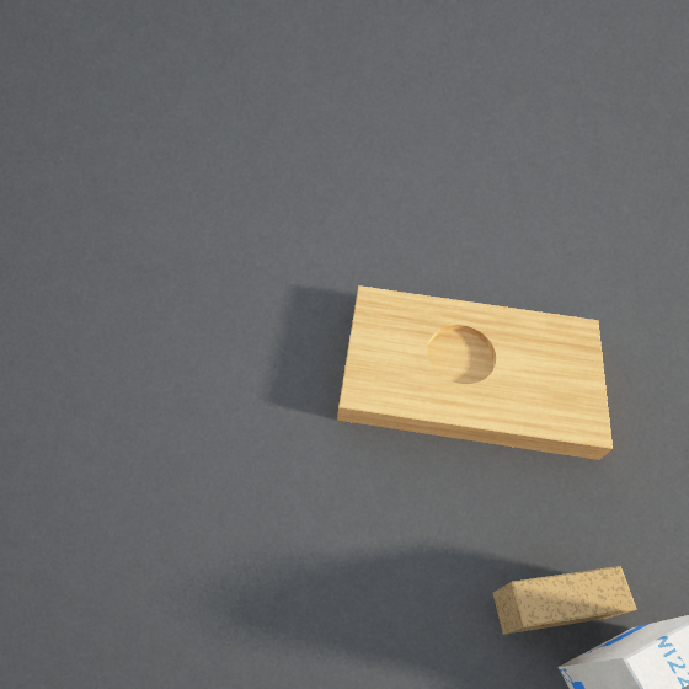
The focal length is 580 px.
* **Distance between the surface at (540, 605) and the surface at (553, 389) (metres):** 0.117 m
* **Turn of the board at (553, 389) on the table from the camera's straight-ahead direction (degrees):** 87°
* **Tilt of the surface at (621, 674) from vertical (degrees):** 0°
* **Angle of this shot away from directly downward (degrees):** 32°
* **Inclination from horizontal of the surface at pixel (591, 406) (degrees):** 0°
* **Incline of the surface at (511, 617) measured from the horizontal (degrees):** 90°
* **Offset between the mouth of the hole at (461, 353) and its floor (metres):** 0.006 m
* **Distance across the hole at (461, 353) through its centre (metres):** 0.039 m
